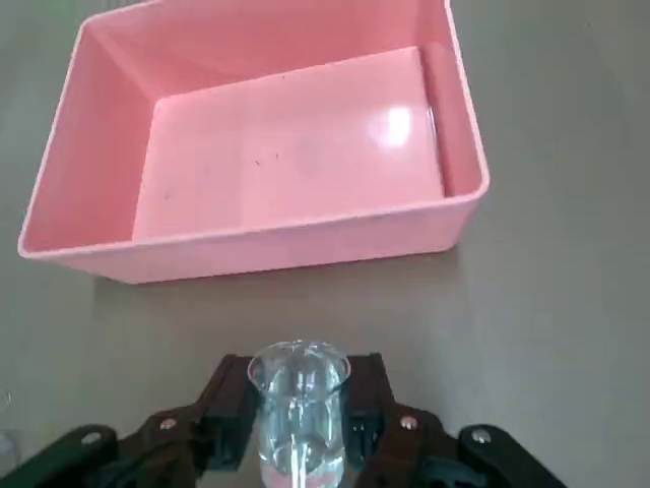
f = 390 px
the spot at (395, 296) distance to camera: 0.310 m.
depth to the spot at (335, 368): 0.137 m.
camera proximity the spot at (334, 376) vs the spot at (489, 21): The spot at (334, 376).
